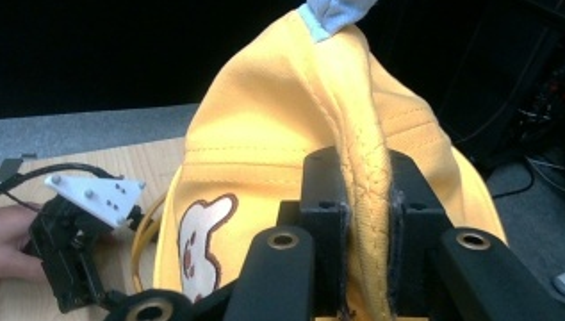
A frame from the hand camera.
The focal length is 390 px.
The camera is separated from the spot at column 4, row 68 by 1279 mm.
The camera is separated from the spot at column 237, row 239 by 123 mm.
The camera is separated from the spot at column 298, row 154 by 125 mm.
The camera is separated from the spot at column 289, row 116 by 127 mm.
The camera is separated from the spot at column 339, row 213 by 77 mm.
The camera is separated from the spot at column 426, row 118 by 137 mm.
